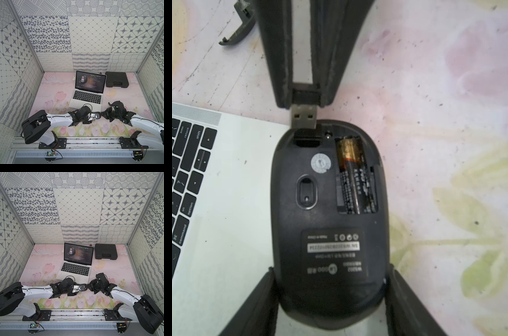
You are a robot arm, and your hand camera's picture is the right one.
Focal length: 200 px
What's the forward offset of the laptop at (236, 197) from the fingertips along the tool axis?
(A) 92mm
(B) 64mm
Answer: (B)
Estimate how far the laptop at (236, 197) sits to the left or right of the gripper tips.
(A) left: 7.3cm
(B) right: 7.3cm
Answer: (A)
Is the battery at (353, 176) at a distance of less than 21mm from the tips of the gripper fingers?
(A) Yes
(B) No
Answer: (B)
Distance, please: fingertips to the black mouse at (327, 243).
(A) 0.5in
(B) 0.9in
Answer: (B)
